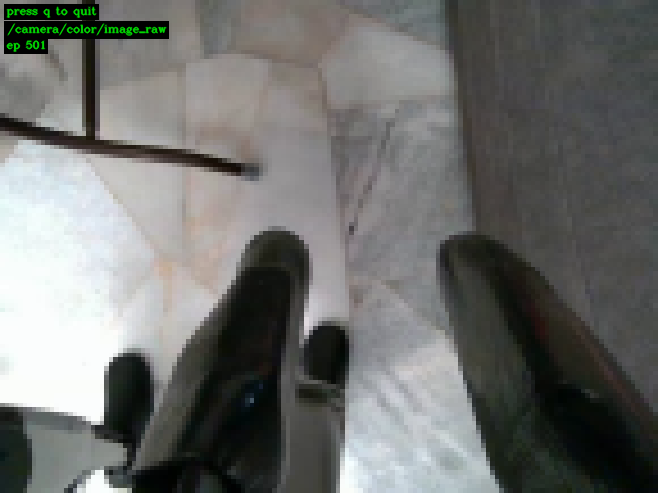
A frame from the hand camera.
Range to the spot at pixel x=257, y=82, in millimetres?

about 713mm

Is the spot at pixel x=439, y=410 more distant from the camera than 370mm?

yep

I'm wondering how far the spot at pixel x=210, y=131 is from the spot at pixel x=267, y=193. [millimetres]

about 146mm

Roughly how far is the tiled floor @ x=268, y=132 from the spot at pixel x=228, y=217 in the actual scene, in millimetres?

about 155mm

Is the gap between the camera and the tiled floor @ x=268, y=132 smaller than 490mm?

nope

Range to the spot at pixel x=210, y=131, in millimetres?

about 705mm

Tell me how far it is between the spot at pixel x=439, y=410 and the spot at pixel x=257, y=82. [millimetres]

about 612mm

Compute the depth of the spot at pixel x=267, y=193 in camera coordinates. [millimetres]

about 684mm

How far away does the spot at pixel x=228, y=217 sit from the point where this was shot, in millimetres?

about 682mm

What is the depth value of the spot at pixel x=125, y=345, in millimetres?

about 666mm

